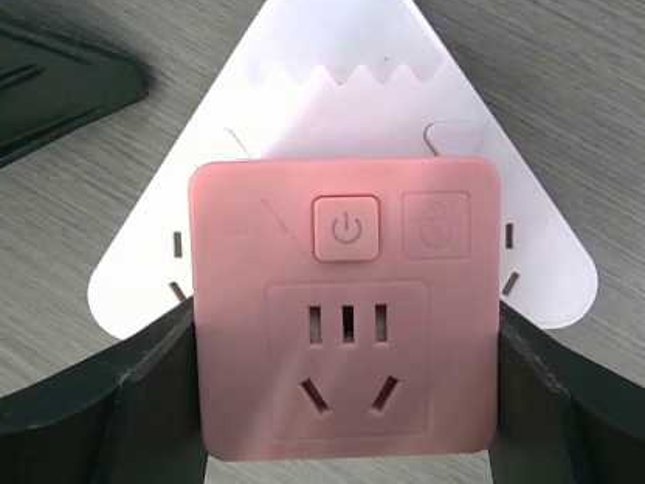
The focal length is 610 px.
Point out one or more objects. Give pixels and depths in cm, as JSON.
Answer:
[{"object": "pink cube plug", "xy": [348, 332], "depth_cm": 11.7}, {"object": "white triangular plate", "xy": [344, 6], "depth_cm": 16.9}]

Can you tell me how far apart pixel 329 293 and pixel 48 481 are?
59mm

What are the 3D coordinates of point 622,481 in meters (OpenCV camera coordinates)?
(0.033, 0.027, 0.065)

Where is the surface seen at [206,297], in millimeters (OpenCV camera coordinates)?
(-22, 10, 116)

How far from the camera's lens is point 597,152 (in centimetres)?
20.2

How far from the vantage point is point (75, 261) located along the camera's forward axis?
262 millimetres

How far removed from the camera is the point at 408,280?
114mm

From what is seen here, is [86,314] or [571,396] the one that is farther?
[86,314]

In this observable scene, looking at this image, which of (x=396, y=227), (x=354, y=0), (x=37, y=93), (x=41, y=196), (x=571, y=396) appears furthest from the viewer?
(x=41, y=196)

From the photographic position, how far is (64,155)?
10.02 inches

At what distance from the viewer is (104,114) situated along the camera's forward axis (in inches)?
8.90

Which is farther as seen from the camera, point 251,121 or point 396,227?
point 251,121

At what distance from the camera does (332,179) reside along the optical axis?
0.11m

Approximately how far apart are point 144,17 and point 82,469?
199 mm

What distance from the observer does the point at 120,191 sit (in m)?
0.25

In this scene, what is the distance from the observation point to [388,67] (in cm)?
16.9

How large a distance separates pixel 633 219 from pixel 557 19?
0.240ft
